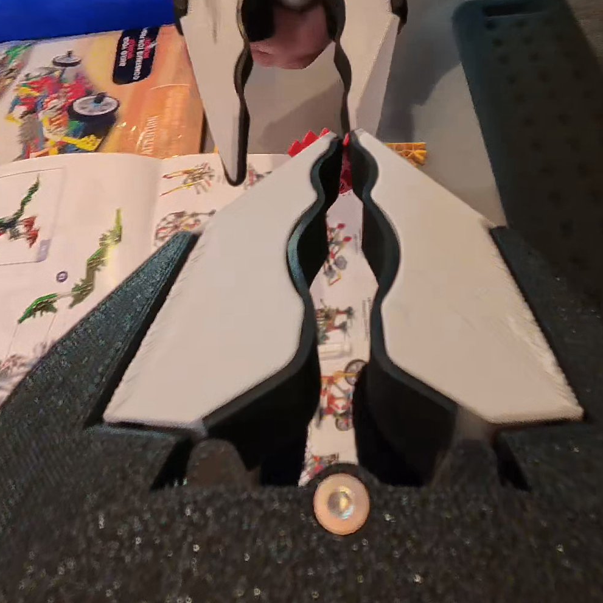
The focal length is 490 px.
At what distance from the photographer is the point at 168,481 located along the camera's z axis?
0.218ft

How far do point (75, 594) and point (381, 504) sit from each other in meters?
0.029

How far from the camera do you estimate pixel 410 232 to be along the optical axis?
93 millimetres

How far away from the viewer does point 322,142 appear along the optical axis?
0.120 meters

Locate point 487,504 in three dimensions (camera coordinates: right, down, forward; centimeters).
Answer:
(2.0, 2.0, 5.6)

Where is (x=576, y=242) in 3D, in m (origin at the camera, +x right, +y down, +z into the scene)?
(0.162, -0.037, 0.271)

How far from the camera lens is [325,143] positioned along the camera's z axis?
0.119 meters

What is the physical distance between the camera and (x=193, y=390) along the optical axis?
73mm

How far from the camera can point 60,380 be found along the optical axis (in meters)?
0.076

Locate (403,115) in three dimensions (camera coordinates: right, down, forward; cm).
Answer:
(7.8, -14.4, 34.5)

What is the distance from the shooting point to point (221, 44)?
0.168 meters

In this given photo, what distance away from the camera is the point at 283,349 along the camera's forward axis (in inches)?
3.00

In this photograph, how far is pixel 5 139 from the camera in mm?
373
